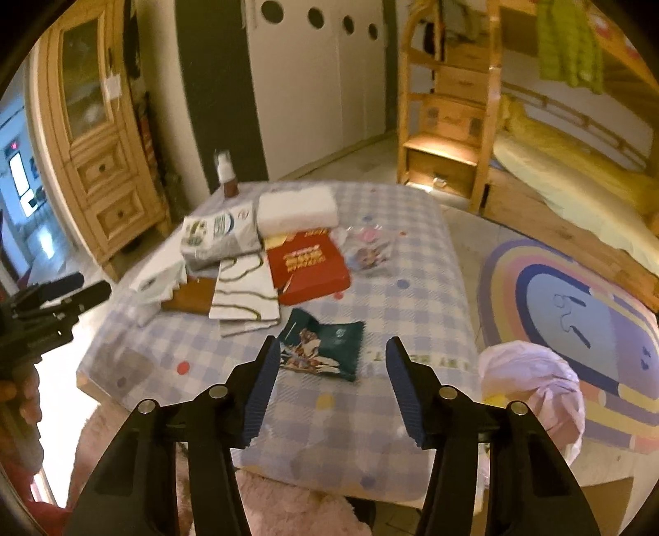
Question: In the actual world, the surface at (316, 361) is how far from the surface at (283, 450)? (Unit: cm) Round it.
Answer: ~7cm

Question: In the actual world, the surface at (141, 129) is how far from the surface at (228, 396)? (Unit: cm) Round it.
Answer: ~155cm

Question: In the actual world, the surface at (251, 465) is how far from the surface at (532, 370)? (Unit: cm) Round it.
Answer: ~50cm

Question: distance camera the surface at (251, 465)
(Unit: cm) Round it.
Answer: ~14cm

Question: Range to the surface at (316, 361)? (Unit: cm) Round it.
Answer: ~19cm

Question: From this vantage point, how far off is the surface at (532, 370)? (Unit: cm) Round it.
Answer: ~36cm

